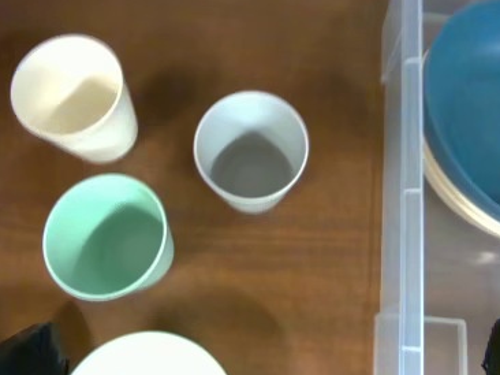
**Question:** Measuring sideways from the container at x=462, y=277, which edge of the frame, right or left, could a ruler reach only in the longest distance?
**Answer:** left

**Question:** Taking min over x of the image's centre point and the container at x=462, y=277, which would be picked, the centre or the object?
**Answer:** the centre

